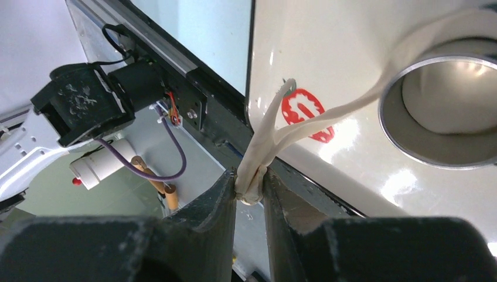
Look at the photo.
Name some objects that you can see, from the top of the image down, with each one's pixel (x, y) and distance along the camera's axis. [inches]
white tray: [336, 51]; 6.9 in
stainless steel cup: [463, 67]; 5.0 in
white cylindrical container: [91, 169]; 27.5 in
wooden handled tool: [170, 191]; 26.2 in

